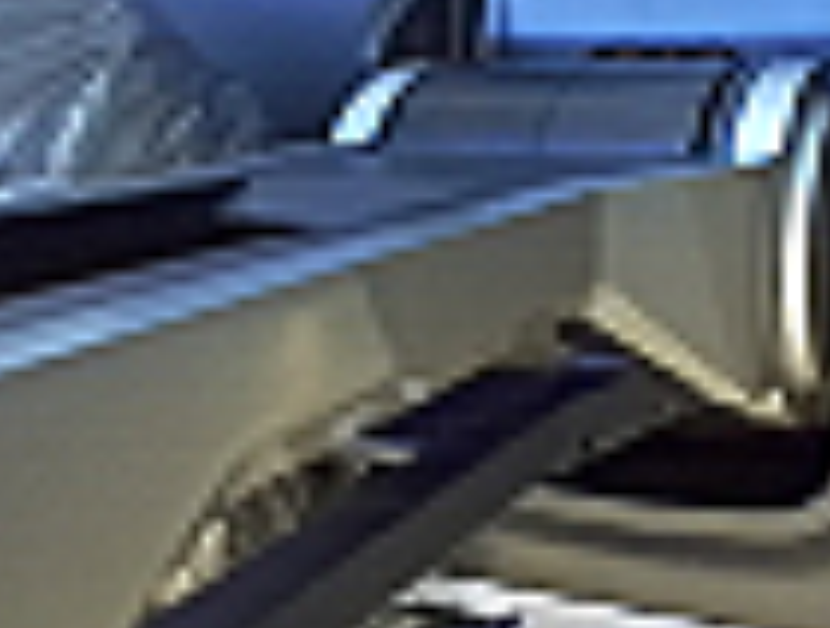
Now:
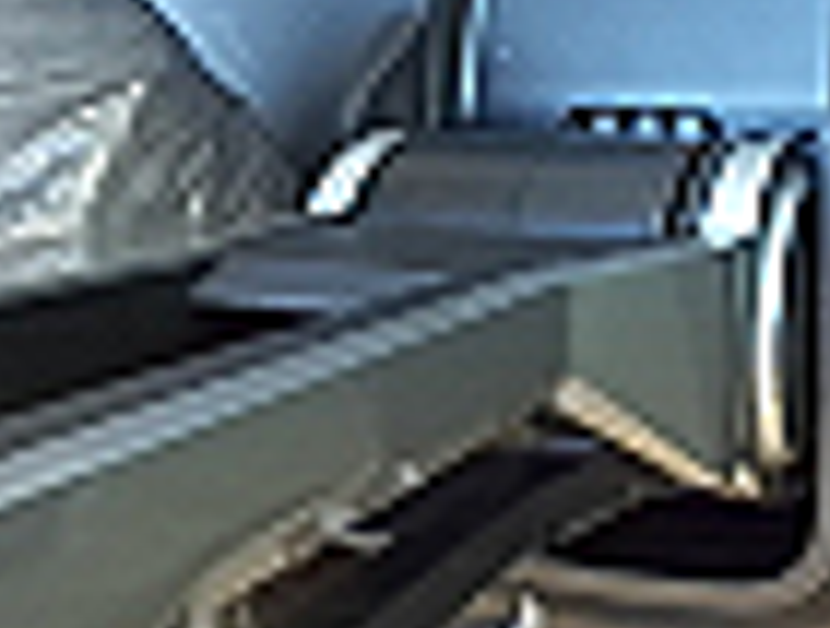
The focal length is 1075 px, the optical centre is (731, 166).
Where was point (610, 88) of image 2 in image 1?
[634, 23]
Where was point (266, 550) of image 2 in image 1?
[303, 428]
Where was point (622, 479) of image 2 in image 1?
[657, 396]
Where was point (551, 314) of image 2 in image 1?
[580, 219]
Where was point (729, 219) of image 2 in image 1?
[753, 143]
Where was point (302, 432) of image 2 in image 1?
[336, 313]
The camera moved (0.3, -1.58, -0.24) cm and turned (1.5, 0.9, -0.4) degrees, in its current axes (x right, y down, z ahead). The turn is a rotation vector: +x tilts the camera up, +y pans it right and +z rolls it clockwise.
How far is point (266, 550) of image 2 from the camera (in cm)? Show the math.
In image 1: (303, 428)
Lens distortion: small
Corrected for the turn = (303, 428) rotated by (-1.5, -0.9, 0.4) degrees = (278, 457)
Parallax in y = 457 - 550 = -93 px
Pixels from centre = 457 - 166 = 291 px
Depth = (focal length × move down - pixels from centre × move ahead) / parallax = (1075 × (-1.58) - 291 × (-0.24)) / (-93) = (-1698.5 - (-69.84)) / (-93) = -1628.66 / (-93) = 17.5 cm
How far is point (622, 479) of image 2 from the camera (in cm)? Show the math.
In image 1: (657, 396)
Lens distortion: small
Corrected for the turn = (657, 396) rotated by (-1.5, -0.9, 0.4) degrees = (638, 425)
Parallax in y = 425 - 479 = -54 px
Pixels from centre = 425 - 166 = 259 px
Depth = (focal length × move down - pixels from centre × move ahead) / parallax = (1075 × (-1.58) - 259 × (-0.24)) / (-54) = (-1698.5 - (-62.16)) / (-54) = -1636.34 / (-54) = 30.3 cm
